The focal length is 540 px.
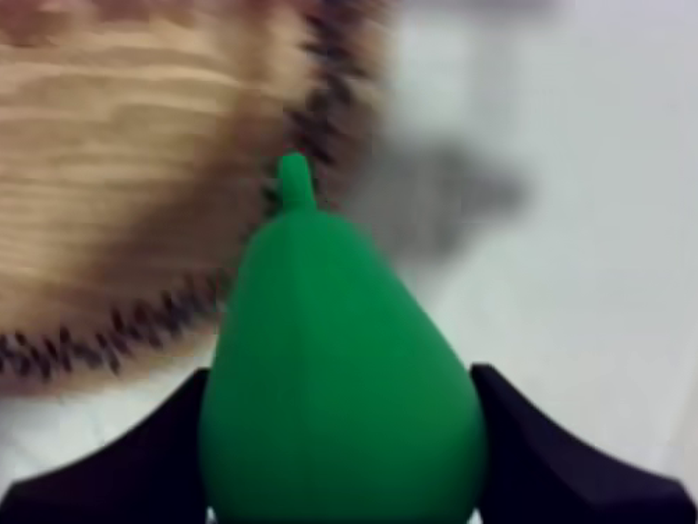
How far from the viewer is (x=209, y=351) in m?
0.22

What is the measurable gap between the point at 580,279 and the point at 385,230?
0.10 m

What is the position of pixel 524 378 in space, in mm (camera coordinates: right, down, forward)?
(90, 60, 265)

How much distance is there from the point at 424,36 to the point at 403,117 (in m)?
0.03

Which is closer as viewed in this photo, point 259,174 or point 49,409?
point 259,174

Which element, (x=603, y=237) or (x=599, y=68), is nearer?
(x=599, y=68)

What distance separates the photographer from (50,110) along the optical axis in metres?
0.18

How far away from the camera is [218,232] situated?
8.15 inches

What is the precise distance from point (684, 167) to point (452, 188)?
132 mm

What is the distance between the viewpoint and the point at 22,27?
6.76 inches

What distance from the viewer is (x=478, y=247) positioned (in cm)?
23.5

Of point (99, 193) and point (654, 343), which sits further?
point (654, 343)

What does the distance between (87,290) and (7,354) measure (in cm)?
5.3

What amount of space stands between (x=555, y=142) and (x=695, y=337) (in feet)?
0.54

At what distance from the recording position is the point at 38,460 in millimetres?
234

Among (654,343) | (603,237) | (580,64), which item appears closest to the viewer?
(580,64)

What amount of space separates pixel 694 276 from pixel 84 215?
12.23 inches

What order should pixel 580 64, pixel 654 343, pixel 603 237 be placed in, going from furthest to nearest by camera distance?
pixel 654 343, pixel 603 237, pixel 580 64

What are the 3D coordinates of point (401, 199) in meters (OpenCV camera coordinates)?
(0.022, -0.026, 0.222)

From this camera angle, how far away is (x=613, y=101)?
221 millimetres

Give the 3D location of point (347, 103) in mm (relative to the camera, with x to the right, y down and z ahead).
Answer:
(-1, -59, 197)

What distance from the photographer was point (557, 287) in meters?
0.25

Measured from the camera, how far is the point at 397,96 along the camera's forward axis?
20.7 centimetres
